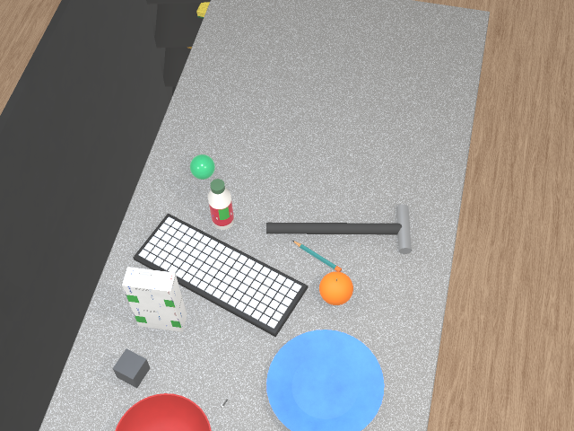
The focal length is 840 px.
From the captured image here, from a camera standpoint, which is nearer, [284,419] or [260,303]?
[284,419]

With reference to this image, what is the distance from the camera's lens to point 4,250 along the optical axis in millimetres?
1870

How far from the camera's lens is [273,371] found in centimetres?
164.3

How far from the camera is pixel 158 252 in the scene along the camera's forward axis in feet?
5.886

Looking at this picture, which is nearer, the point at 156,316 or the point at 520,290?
the point at 156,316

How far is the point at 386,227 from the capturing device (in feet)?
5.923

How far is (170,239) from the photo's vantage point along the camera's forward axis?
5.955ft

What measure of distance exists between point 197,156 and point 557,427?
1.368 metres

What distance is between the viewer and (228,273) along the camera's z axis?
176.3cm

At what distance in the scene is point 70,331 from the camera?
7.713 ft

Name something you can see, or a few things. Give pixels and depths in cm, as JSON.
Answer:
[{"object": "ball", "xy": [202, 166], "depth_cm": 187.0}, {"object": "cube", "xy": [131, 368], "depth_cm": 162.2}]

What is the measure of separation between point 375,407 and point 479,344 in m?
1.086

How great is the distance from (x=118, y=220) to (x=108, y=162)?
0.243 metres

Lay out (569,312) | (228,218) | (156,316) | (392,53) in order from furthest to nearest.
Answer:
(569,312) → (392,53) → (228,218) → (156,316)

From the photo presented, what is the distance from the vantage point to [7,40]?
333.5 cm

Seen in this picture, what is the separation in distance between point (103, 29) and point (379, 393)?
1.204 m

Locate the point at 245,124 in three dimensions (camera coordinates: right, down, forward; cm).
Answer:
(-9.9, -21.7, 199.7)

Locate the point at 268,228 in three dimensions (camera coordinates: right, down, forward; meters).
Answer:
(-0.040, 0.028, 1.813)
